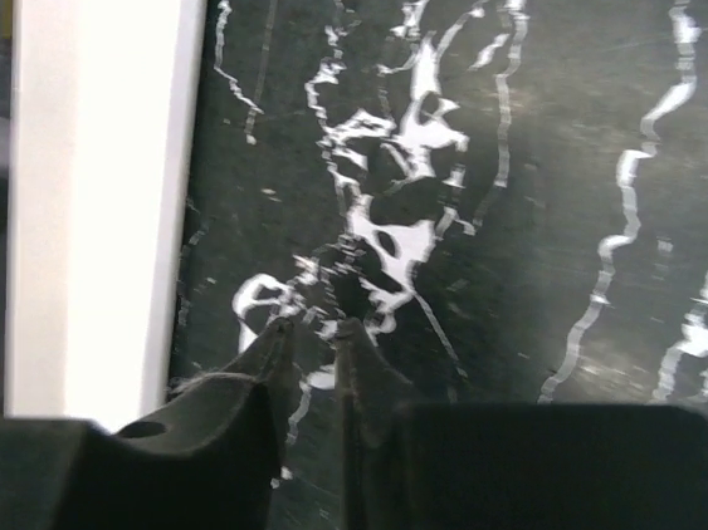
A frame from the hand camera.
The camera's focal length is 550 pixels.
Prompt: Compute the depth of the point at [547, 231] in camera coordinates. [cm] Leave out the unit.
Response: 16.1

Prompt: Is the point at [425, 153] out past 8 centimetres from the camera? (Y/N)
Response: Y

Prompt: I'd like the distance from the camera to the point at [125, 329]. [cm] Leave out the unit.
Response: 19.6

Prompt: I'm trying to tell which is farther from the camera, the point at [452, 30] or the point at [333, 324].
Response: point at [333, 324]

Prompt: Can you tell how far the point at [434, 190] is from the camera? [cm] Leave out the unit.
Response: 16.7

Prompt: What's the distance to the point at [585, 266] from the camera position? [cm] Leave out the unit.
Response: 16.0

Prompt: Any idea how far the point at [452, 30] is from the point at [333, 324]? [cm] Leave out the unit.
Response: 9.8

